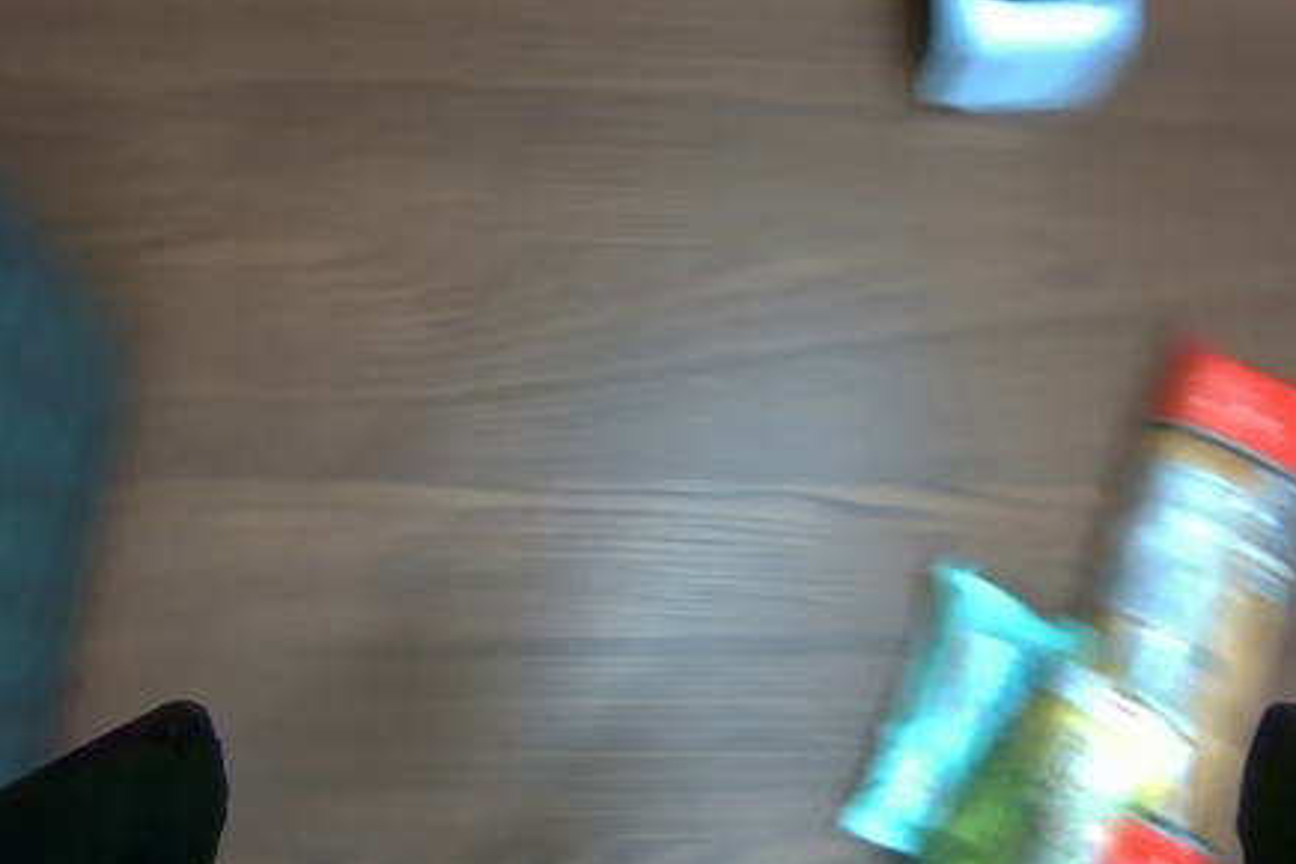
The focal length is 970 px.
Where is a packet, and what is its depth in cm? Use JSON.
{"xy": [987, 648], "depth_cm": 43.6}
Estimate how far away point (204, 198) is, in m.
0.468
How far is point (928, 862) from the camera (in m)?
0.416
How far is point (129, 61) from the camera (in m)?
0.479
